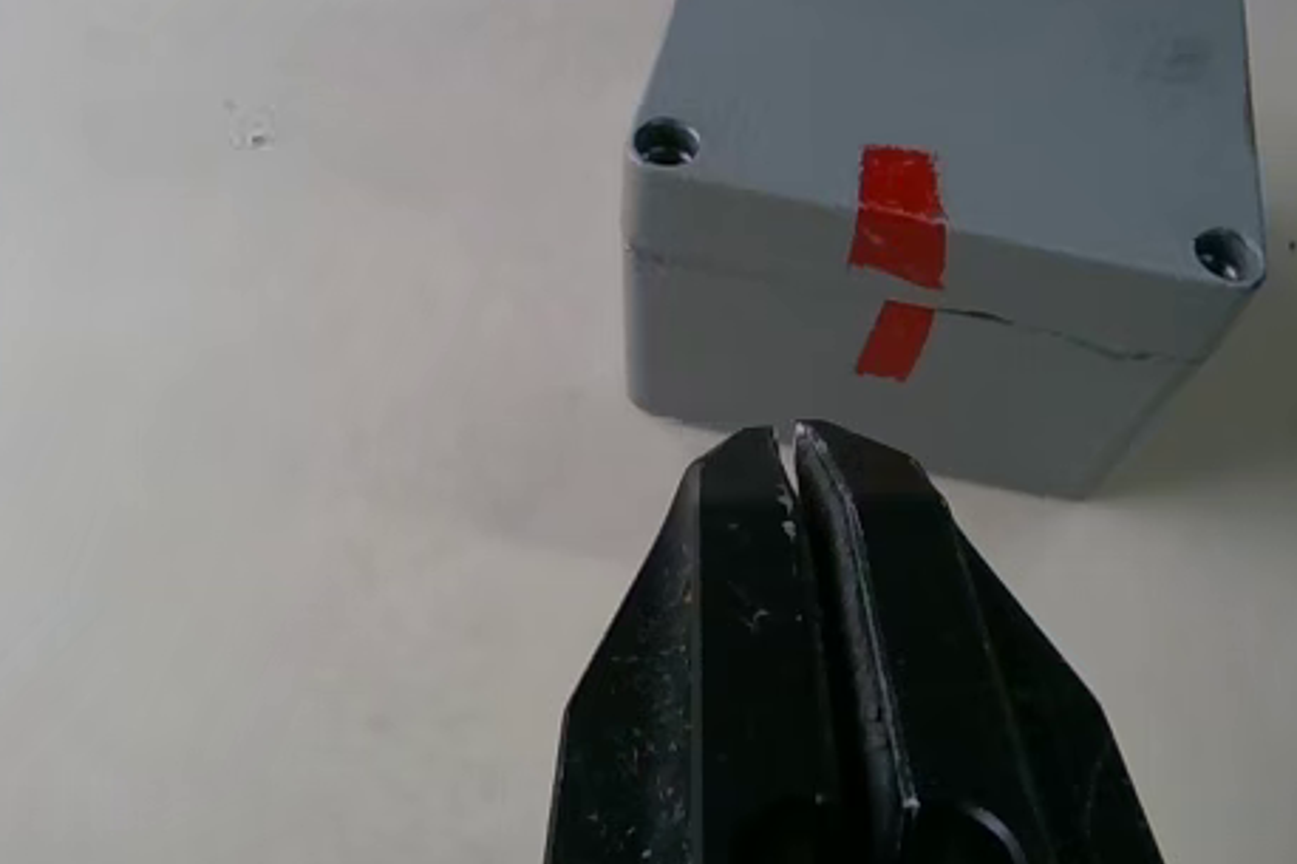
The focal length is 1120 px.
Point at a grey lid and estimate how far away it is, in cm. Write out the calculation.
Location: (1032, 29)
Edges: (668, 31), (1252, 147)
Span in the image = sqrt((1252 - 668)**2 + (147 - 31)**2) = 595 px
Actual span ~ 7.5 cm
Depth = focal length * actual span / span in the image = 1120 * 7.5 / 595 = 14.1 cm
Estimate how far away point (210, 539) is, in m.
0.160
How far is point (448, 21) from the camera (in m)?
0.220
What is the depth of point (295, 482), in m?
0.166
